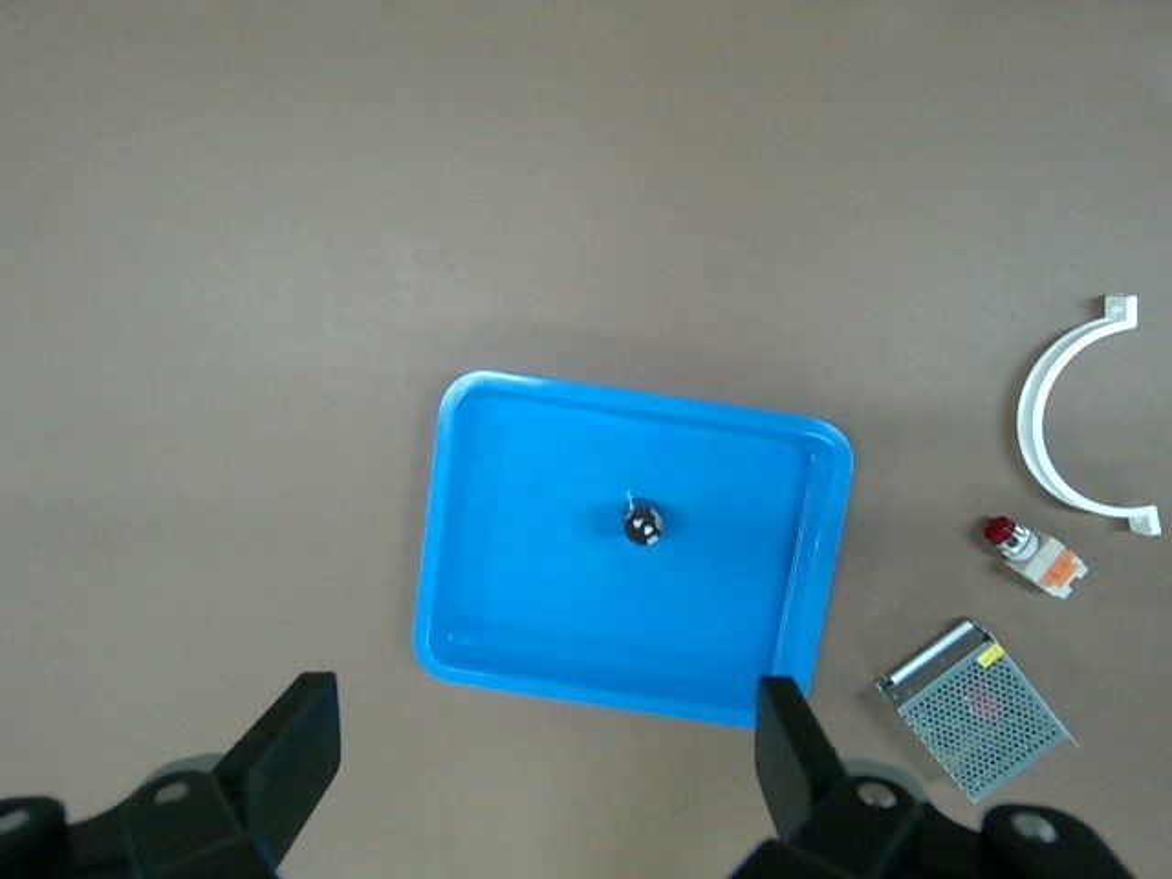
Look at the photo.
Operator: Hey, can you tell me if the blue tray @ [542, 603] is narrower than 5 inches? (Y/N)
Robot: N
Operator: quick one: in the image, would the white curved strip go down or up to get to the blue tray @ [542, 603]?
Robot: down
Operator: Looking at the picture, would you say the blue tray @ [542, 603] is left or right of the white curved strip?
Robot: left
